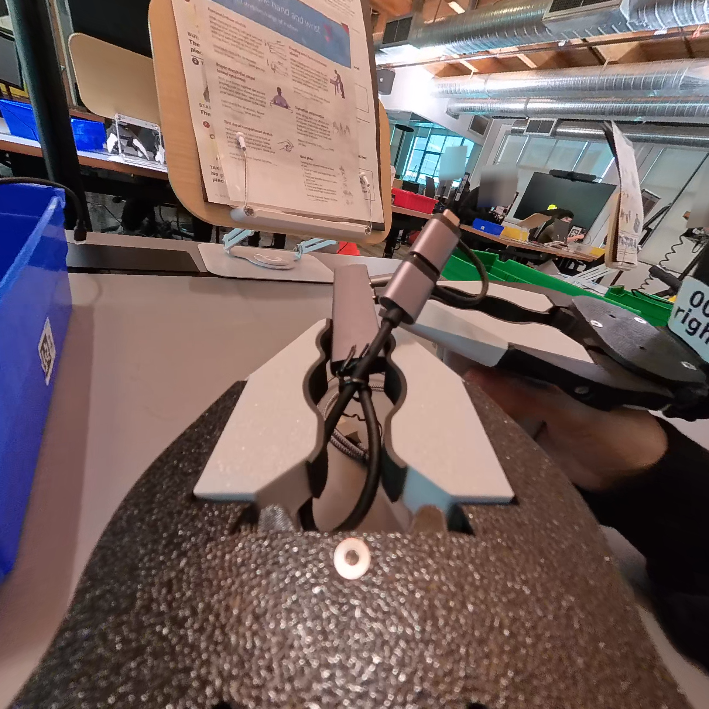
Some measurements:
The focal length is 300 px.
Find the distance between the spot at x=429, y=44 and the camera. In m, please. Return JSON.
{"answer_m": 4.071}
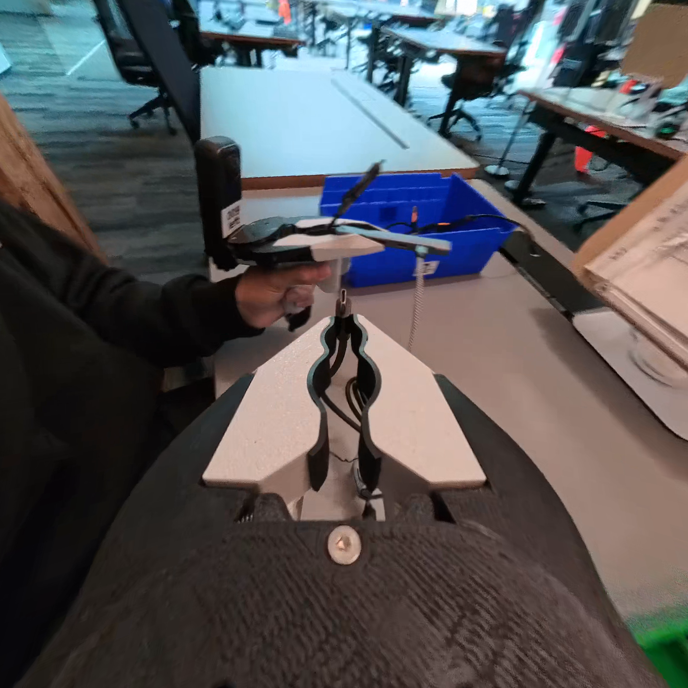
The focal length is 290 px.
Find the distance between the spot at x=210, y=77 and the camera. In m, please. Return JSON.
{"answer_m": 1.263}
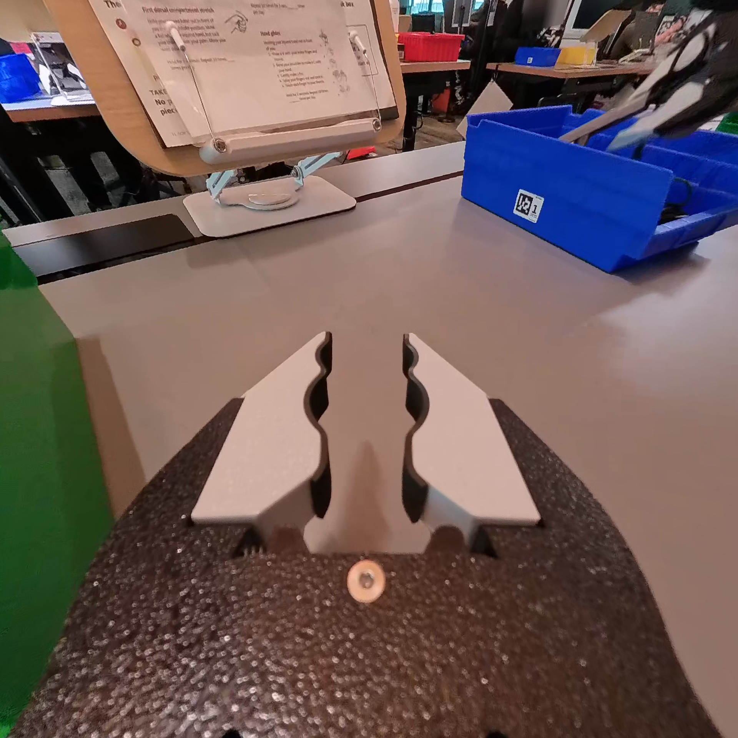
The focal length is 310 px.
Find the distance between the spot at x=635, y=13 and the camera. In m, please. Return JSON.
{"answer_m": 2.927}
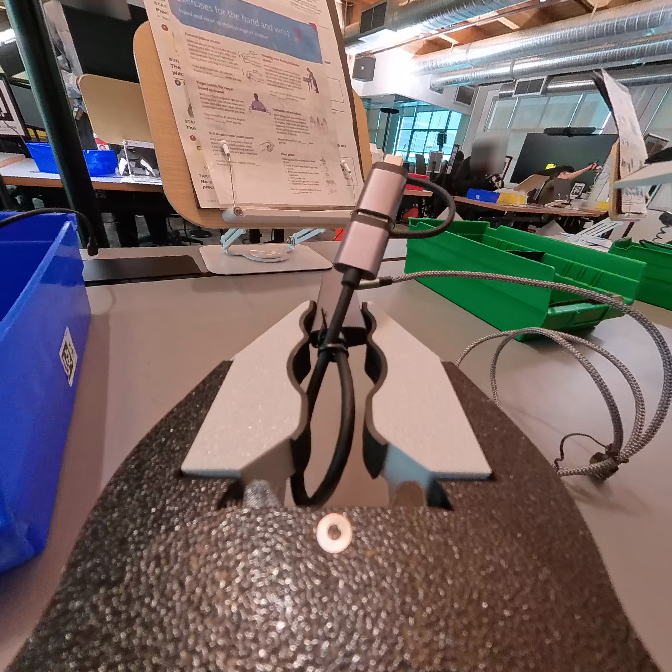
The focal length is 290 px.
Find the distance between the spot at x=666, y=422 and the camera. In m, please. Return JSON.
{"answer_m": 0.273}
